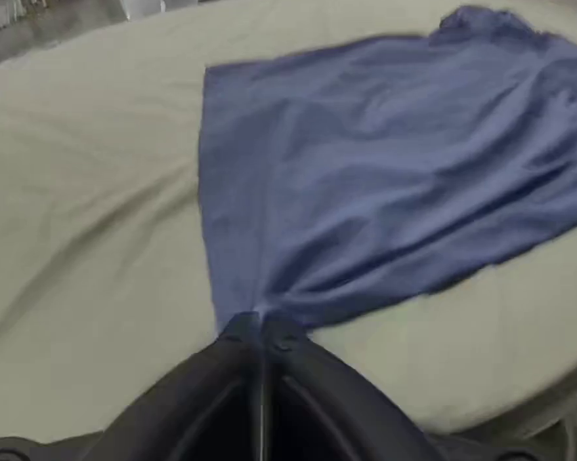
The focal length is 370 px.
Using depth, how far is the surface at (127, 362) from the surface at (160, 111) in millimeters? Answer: 348 millimeters
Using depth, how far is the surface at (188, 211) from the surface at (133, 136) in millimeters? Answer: 175 millimeters
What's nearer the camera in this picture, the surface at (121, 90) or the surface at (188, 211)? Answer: the surface at (188, 211)
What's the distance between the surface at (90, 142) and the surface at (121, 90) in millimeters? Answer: 158 millimeters
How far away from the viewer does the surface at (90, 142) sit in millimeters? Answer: 420 millimeters
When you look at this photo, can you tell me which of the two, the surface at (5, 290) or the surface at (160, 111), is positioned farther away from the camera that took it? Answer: the surface at (160, 111)
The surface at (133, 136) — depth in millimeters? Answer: 418 millimeters
